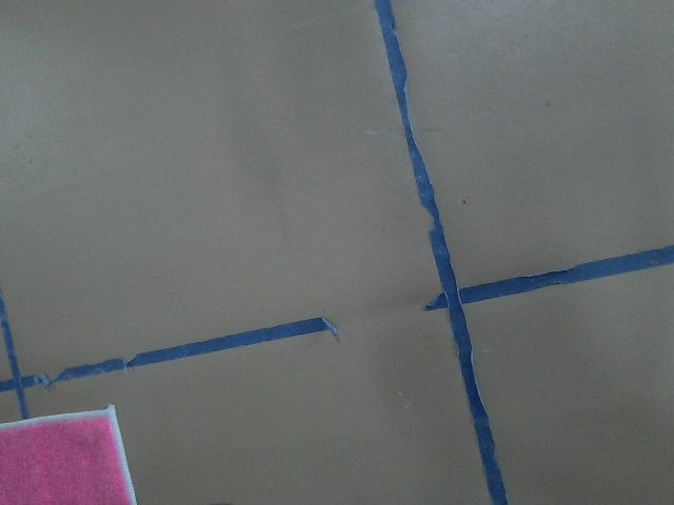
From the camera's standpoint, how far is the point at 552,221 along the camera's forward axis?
29.2 centimetres

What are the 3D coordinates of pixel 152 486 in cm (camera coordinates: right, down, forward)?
(-15.3, 19.4, 40.0)

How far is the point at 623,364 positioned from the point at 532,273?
7.3 cm

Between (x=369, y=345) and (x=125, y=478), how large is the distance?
24.5cm

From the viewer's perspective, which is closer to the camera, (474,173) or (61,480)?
(474,173)

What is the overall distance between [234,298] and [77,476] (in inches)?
8.90

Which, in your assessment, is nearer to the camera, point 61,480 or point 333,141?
point 333,141

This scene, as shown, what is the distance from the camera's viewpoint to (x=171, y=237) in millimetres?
381

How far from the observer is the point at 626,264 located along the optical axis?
0.281 meters

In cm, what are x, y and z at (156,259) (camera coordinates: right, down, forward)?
(-14.4, 0.7, 38.7)

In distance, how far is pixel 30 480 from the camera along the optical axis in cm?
44.0

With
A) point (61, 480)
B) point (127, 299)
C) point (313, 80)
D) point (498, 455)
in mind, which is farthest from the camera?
point (61, 480)

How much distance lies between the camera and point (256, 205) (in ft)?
1.166

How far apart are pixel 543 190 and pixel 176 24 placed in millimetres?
292

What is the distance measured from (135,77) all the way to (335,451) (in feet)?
1.062

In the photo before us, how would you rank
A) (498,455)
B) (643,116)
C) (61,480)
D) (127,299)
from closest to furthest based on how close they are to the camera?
(643,116)
(498,455)
(127,299)
(61,480)

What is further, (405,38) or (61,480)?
(61,480)

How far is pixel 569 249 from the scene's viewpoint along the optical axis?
290mm

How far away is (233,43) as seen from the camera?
1.163 ft

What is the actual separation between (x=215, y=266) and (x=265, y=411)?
0.115 metres

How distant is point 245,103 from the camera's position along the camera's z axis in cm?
35.4

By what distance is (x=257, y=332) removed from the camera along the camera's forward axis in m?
0.361

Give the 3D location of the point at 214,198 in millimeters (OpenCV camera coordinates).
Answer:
(-93, -40, 367)
